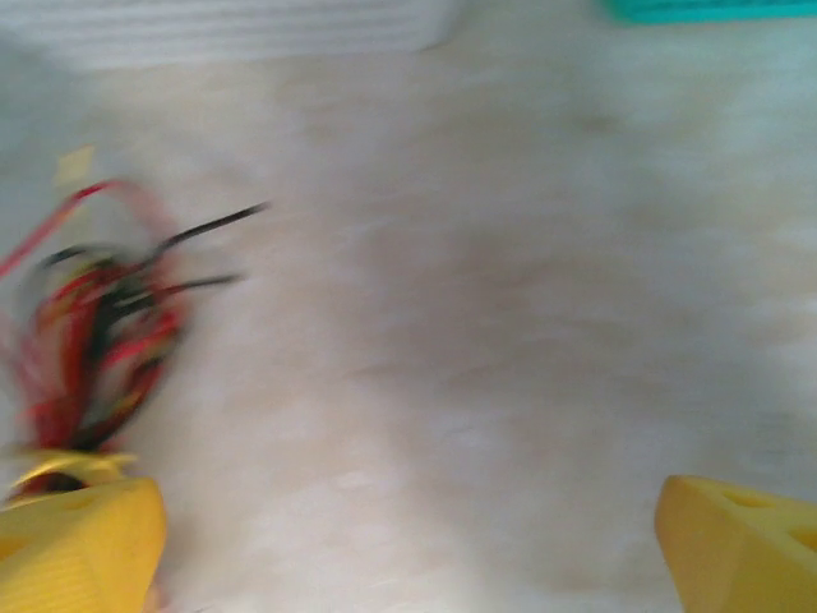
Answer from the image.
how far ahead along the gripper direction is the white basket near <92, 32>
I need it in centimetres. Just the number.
17.9
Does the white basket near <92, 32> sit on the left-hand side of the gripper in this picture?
Yep.
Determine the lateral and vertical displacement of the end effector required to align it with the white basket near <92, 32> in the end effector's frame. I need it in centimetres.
13.7 left; 8.8 up
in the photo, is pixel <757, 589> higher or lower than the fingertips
Lower.
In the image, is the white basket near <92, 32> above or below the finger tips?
Above.
